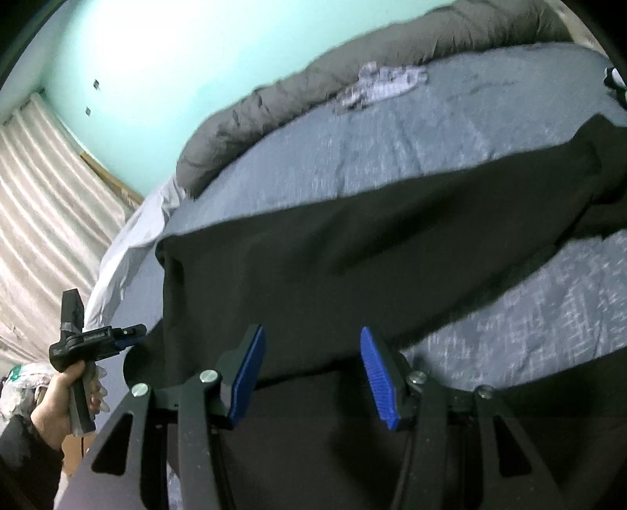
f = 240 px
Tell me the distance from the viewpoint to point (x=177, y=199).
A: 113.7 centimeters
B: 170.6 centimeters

A

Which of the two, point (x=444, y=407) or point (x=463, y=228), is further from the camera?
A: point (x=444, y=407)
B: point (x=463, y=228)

B

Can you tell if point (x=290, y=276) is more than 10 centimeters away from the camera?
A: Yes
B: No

A

